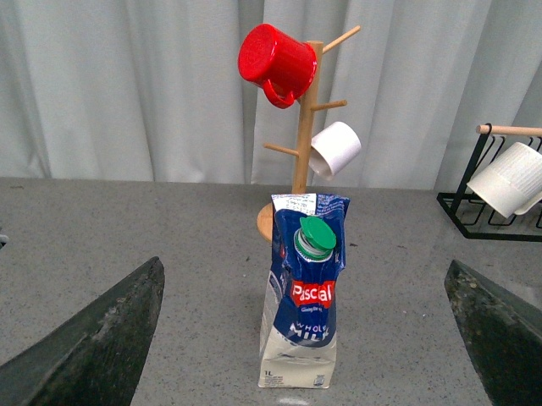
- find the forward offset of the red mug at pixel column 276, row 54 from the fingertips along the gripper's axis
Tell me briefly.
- 32.9 cm in the pointing direction.
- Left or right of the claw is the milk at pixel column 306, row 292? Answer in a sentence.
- Pretty sure it's right.
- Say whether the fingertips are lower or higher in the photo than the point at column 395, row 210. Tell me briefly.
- The fingertips are lower in the photo.
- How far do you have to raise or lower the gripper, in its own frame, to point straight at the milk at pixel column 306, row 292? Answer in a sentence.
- It's 11.3 cm down.
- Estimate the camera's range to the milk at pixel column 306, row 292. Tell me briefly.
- 25.1 cm, roughly.
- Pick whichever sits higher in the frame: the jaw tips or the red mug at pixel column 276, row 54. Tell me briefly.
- The red mug at pixel column 276, row 54 is higher in the frame.
